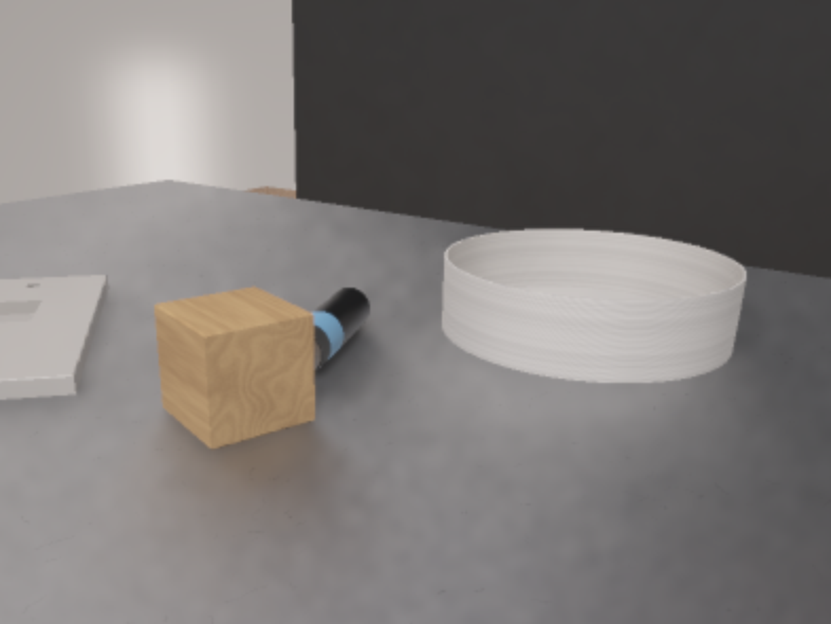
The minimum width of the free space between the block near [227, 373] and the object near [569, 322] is 98 mm.
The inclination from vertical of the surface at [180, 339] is 0°.
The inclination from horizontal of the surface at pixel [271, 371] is 90°.
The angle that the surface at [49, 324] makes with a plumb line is 90°.
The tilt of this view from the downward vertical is 72°.
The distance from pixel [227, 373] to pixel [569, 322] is 148 mm.
